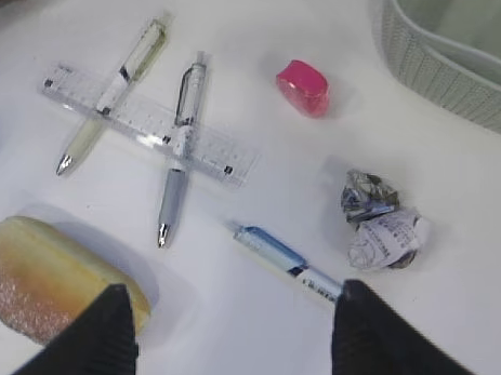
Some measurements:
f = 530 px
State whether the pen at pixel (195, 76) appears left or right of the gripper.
Left
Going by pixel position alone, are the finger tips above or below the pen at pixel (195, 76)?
Below
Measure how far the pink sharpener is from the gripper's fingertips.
About 252 millimetres
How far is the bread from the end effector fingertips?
About 219 millimetres
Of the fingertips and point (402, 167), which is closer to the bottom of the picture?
The fingertips
